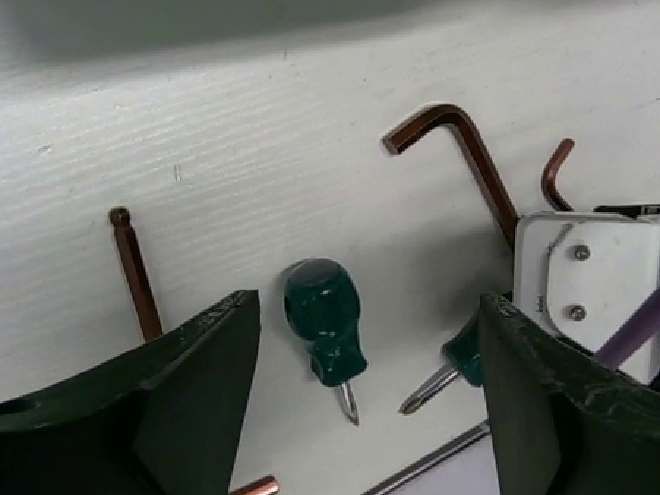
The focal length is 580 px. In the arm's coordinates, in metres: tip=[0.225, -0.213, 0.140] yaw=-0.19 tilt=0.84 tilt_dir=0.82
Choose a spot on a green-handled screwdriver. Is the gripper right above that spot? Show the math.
Green-handled screwdriver: pixel (321, 298)
Where the gripper would land: (233, 230)
Gap right in the image ≈ 0.030 m
Gap up in the image ≈ -0.028 m
Image right, in the arm's axes = (cos(yaw), sin(yaw)) = (cos(-0.19), sin(-0.19)) = (0.982, -0.189)
Image up, in the arm's axes = (-sin(yaw), cos(yaw)) = (0.189, 0.982)
Move = gap right × image right + gap up × image up = 0.030 × (0.982, -0.189) + (-0.028) × (0.189, 0.982) = (0.024, -0.033) m
New position = tip + move = (0.225, -0.213) + (0.024, -0.033) = (0.249, -0.246) m
Distance to move = √(0.024² + (-0.033)²) = 0.041 m
Lined up (within 0.02 m)? 0.041 ≥ 0.02, so no
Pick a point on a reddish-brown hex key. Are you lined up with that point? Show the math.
Reddish-brown hex key: pixel (445, 114)
Where the gripper would land: (233, 230)
Gap right in the image ≈ 0.108 m
Gap up in the image ≈ 0.051 m
Image right, in the arm's axes = (cos(yaw), sin(yaw)) = (cos(-0.19), sin(-0.19)) = (0.982, -0.189)
Image up, in the arm's axes = (-sin(yaw), cos(yaw)) = (0.189, 0.982)
Move = gap right × image right + gap up × image up = 0.108 × (0.982, -0.189) + 0.051 × (0.189, 0.982) = (0.116, 0.030) m
New position = tip + move = (0.225, -0.213) + (0.116, 0.030) = (0.341, -0.183) m
Distance to move = √(0.116² + 0.030²) = 0.120 m
Lined up (within 0.02 m)? 0.120 ≥ 0.02, so no
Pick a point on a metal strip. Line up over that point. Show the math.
Metal strip: pixel (477, 432)
Where the gripper would land: (233, 230)
Gap right in the image ≈ 0.144 m
Gap up in the image ≈ -0.141 m
Image right, in the arm's axes = (cos(yaw), sin(yaw)) = (cos(-0.19), sin(-0.19)) = (0.982, -0.189)
Image up, in the arm's axes = (-sin(yaw), cos(yaw)) = (0.189, 0.982)
Move = gap right × image right + gap up × image up = 0.144 × (0.982, -0.189) + (-0.141) × (0.189, 0.982) = (0.115, -0.166) m
New position = tip + move = (0.225, -0.213) + (0.115, -0.166) = (0.340, -0.379) m
Distance to move = √(0.115² + (-0.166)²) = 0.202 m
Lined up to begin with (within 0.02 m)? 0.202 ≥ 0.02, so no
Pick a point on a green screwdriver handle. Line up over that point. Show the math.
Green screwdriver handle: pixel (461, 349)
Where the gripper would land: (233, 230)
Gap right in the image ≈ 0.118 m
Gap up in the image ≈ -0.075 m
Image right, in the arm's axes = (cos(yaw), sin(yaw)) = (cos(-0.19), sin(-0.19)) = (0.982, -0.189)
Image up, in the arm's axes = (-sin(yaw), cos(yaw)) = (0.189, 0.982)
Move = gap right × image right + gap up × image up = 0.118 × (0.982, -0.189) + (-0.075) × (0.189, 0.982) = (0.102, -0.096) m
New position = tip + move = (0.225, -0.213) + (0.102, -0.096) = (0.327, -0.309) m
Distance to move = √(0.102² + (-0.096)²) = 0.140 m
Lined up to begin with (within 0.02 m)? 0.140 ≥ 0.02, so no
